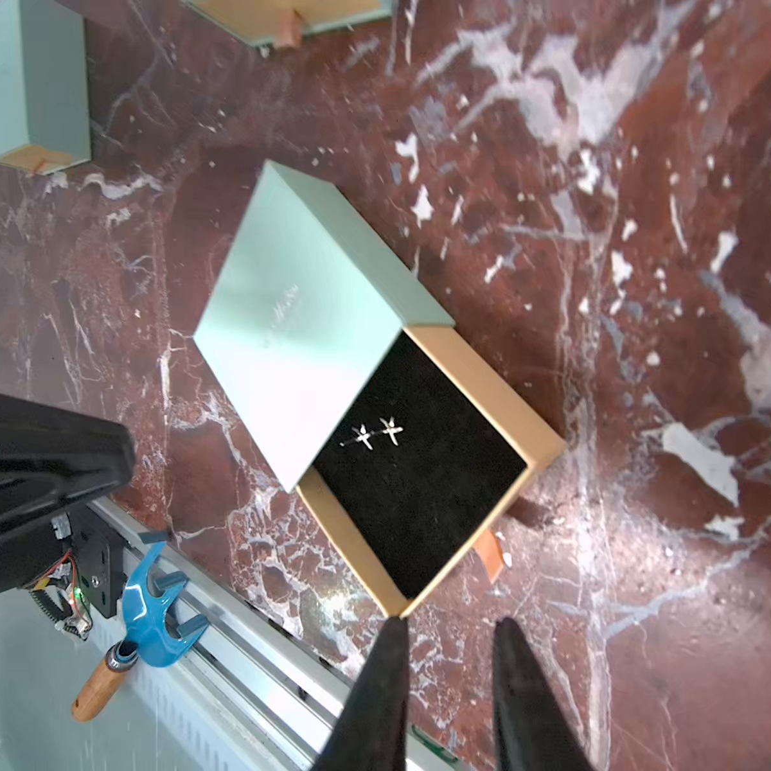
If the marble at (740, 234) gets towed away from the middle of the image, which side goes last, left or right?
left
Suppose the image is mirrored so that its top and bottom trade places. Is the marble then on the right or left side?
right
